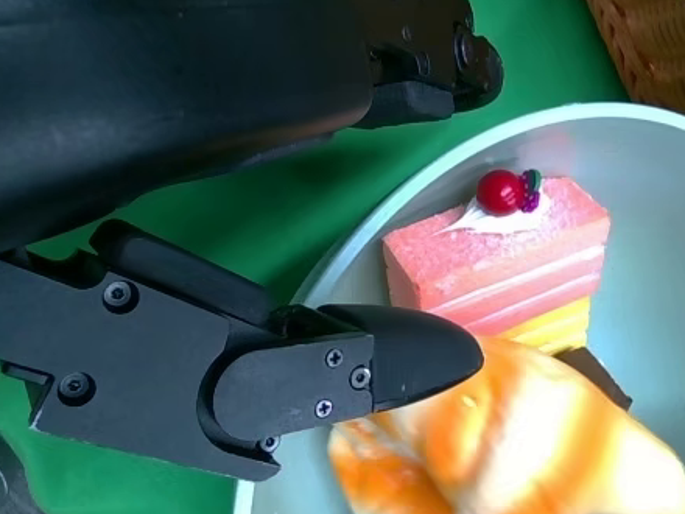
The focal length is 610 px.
Q1. Where in the image do you see the bread, and how far from the camera (in centimetres)?
A1. (517, 492), 14.0 centimetres

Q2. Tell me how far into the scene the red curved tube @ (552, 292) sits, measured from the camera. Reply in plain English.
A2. I can't spot any red curved tube.

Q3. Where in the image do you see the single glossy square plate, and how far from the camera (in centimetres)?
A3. No single glossy square plate in view, so I can't say.

